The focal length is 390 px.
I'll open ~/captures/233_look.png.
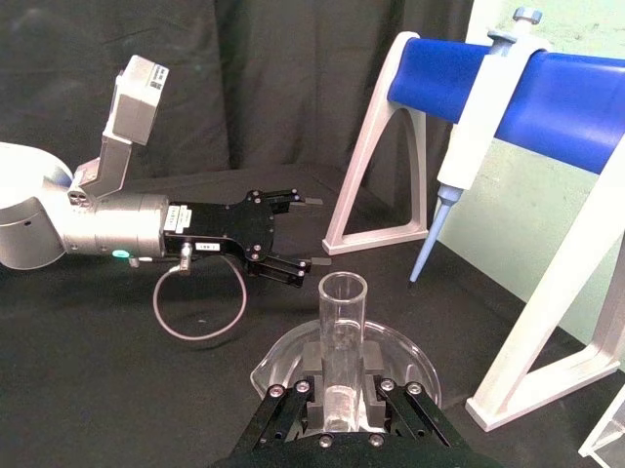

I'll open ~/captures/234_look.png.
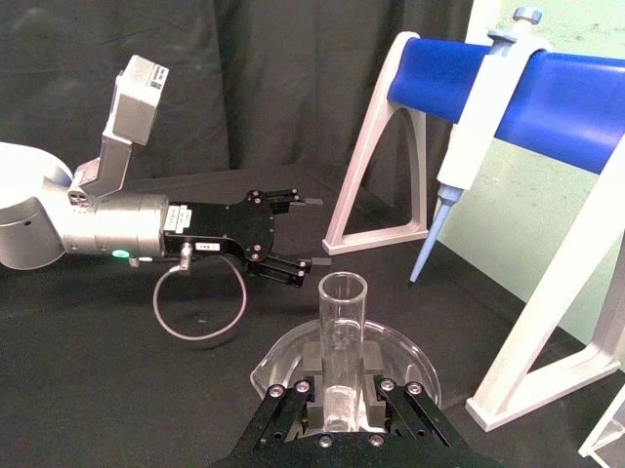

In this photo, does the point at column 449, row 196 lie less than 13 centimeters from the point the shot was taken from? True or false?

False

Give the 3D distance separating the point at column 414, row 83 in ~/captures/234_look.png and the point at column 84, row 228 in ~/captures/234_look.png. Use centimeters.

Approx. 34.5 centimeters

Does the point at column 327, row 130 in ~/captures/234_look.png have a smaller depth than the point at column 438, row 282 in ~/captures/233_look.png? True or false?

False

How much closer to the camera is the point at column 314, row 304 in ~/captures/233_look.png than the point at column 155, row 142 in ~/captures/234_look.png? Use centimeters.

26.3 centimeters

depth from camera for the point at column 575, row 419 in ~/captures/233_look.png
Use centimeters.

Approx. 32.2 centimeters

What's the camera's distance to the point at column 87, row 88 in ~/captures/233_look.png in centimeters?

Approx. 61.5 centimeters

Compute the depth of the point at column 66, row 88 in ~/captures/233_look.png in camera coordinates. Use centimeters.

Approx. 60.5 centimeters

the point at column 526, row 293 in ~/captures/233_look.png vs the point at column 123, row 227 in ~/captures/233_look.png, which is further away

The point at column 526, row 293 in ~/captures/233_look.png

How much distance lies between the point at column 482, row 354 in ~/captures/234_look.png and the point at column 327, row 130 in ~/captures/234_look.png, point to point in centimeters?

Approx. 56.4 centimeters

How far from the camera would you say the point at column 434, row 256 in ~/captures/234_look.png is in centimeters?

Approx. 54.0 centimeters

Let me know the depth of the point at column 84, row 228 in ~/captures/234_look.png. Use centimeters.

Approx. 31.1 centimeters

